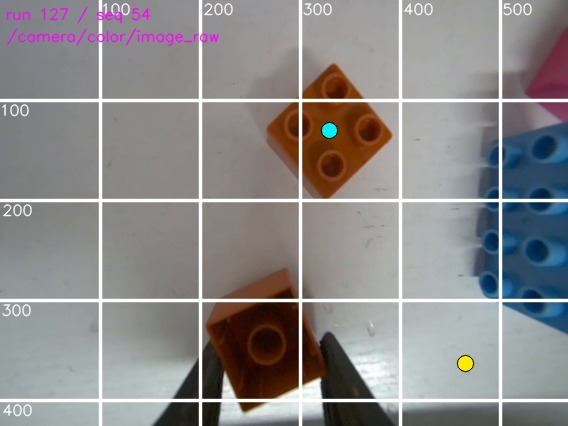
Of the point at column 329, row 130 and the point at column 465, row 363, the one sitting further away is the point at column 465, row 363.
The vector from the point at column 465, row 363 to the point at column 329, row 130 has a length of 11.3 cm.
